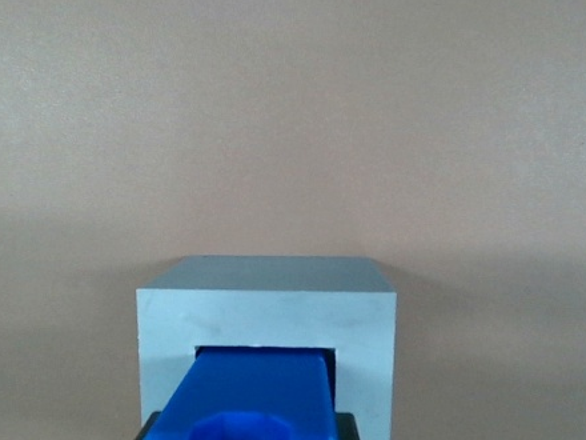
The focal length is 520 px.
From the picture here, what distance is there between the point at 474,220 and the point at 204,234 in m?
0.130

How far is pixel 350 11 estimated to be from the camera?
240mm

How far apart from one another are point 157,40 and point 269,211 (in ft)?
0.309

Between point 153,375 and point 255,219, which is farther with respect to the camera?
point 255,219

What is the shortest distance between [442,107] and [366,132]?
3.7cm

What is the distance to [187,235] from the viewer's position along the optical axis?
249mm

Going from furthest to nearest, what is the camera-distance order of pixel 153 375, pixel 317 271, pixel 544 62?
pixel 544 62 > pixel 317 271 > pixel 153 375

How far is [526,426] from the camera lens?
0.255m

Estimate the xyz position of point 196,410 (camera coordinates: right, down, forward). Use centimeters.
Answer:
(-2.4, 4.7, 12.4)

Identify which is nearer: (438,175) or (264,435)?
(264,435)

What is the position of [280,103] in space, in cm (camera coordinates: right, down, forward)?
(-0.6, -5.4, 24.3)

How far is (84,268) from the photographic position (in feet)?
0.822

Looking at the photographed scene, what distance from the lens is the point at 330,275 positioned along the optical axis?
20.1cm

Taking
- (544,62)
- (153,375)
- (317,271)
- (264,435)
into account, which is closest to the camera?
(264,435)

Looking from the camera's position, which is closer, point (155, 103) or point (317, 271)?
point (317, 271)

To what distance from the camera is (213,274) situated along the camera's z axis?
7.91 inches

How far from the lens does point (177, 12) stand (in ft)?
0.789

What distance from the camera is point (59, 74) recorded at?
243 mm

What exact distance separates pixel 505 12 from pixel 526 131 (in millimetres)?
55

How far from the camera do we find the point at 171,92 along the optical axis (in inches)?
9.58

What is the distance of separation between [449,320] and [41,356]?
0.674 ft

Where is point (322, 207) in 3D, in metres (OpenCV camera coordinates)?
(0.014, -0.006, 0.247)

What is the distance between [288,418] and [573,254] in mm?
190
